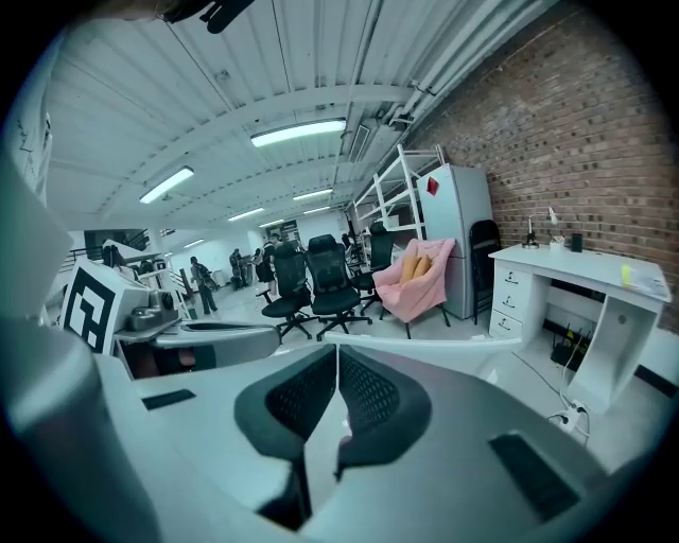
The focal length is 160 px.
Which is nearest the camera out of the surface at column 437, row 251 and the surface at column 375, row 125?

surface at column 437, row 251

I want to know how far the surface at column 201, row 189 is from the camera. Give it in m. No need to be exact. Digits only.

2.7

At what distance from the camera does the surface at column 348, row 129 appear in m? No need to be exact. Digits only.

2.4

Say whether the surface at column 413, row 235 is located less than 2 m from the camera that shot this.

nope

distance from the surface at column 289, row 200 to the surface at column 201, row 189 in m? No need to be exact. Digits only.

2.6

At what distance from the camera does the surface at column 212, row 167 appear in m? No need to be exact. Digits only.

2.2

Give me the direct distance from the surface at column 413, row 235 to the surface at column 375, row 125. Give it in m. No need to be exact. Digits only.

2.0

